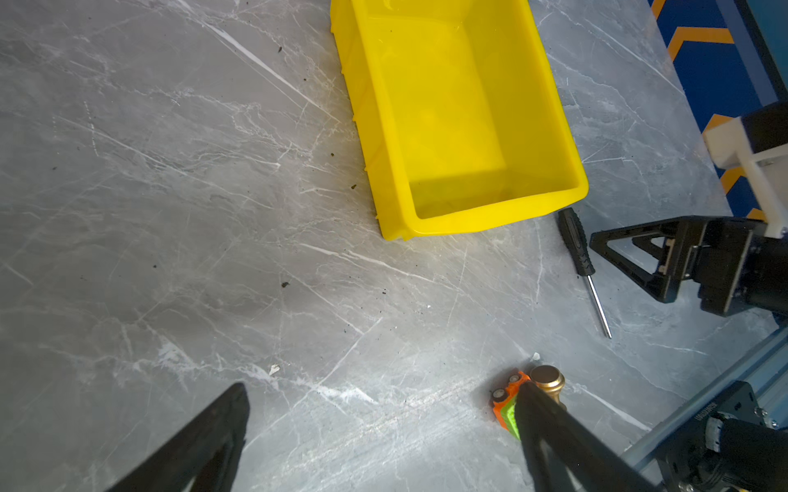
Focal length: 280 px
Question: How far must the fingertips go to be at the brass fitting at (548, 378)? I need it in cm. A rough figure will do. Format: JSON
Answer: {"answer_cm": 22}

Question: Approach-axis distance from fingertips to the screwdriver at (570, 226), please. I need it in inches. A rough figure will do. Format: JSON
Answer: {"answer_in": 9}

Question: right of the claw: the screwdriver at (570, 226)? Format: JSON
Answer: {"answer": true}

